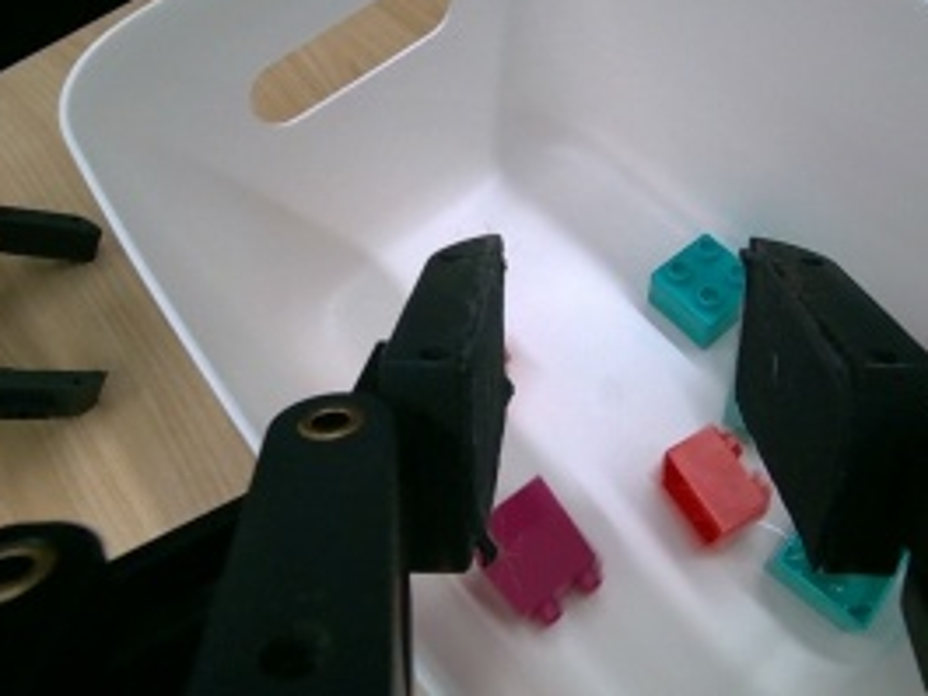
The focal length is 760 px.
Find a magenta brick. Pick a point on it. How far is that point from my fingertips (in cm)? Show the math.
Where the fingertips would meet: pixel (622, 320), depth ≈ 11.2 cm
Magenta brick: pixel (544, 550), depth ≈ 24.8 cm
Ahead = object depth - fingertip depth = 24.8 - 11.2 = 13.6 cm
Right of the fingertips ≈ -1.5 cm
Down from the fingertips ≈ 8.3 cm
Distance = sqrt(ahead^2 + right^2 + down^2) = sqrt(13.6^2 + (-1.5)^2 + 8.3^2) = 16.0 cm
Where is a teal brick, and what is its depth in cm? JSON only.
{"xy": [702, 288], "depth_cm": 28.6}
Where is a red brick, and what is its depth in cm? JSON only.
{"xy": [716, 484], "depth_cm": 25.1}
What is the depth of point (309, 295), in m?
0.310
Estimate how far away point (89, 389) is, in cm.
30.4
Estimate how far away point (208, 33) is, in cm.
23.0
